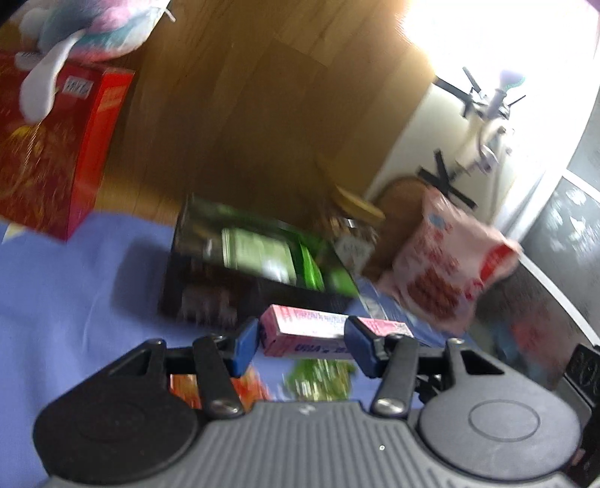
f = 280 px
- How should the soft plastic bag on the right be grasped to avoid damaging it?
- Gently, without puncturing or crushing it.
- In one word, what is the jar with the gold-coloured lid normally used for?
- Storage
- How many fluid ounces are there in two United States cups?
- There are 16 United States fluid ounces in two United States cups.
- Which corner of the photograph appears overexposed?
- The upper right corner.
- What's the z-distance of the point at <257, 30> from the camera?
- About 27 cm.
